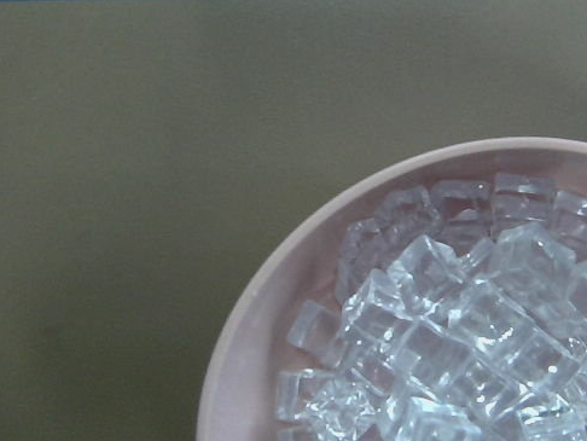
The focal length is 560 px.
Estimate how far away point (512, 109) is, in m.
0.262
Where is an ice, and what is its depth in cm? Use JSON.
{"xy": [576, 218], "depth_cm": 21.2}
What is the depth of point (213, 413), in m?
0.174
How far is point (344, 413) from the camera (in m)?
0.217
